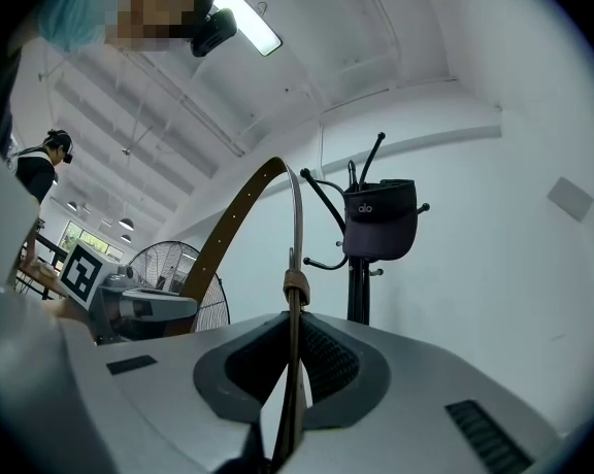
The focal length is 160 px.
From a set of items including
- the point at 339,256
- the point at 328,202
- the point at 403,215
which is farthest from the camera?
the point at 339,256

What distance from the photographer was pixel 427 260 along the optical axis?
1.613ft

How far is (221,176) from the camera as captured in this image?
261.8 centimetres

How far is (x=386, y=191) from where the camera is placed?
0.246 m

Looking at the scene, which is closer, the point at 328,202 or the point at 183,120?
the point at 328,202

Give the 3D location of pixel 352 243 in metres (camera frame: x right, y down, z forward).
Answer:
(0.109, 0.013, 0.299)

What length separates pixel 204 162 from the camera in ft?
9.324

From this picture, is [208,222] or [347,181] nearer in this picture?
[347,181]

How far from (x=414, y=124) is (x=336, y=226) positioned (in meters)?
0.925

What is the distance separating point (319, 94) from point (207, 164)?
8.690ft

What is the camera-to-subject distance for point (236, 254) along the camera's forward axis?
122.0 centimetres

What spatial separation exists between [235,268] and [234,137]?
2.220 meters

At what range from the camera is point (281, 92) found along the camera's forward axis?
1592 millimetres

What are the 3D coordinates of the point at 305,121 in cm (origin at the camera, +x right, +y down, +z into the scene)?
(11.7, -151.1, 174.9)

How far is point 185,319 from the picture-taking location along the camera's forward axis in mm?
161

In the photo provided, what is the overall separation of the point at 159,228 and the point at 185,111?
3355 millimetres

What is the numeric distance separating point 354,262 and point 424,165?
800mm

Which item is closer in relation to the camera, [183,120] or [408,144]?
[408,144]

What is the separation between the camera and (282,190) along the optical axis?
1.310 meters

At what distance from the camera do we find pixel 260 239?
112.8cm

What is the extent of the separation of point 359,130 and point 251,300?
4.814ft

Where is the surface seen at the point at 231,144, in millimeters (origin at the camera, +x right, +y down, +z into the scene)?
(-1115, -1576, 2310)

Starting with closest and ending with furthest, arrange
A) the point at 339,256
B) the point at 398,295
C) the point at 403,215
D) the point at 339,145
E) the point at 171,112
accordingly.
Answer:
the point at 403,215 < the point at 398,295 < the point at 339,256 < the point at 339,145 < the point at 171,112
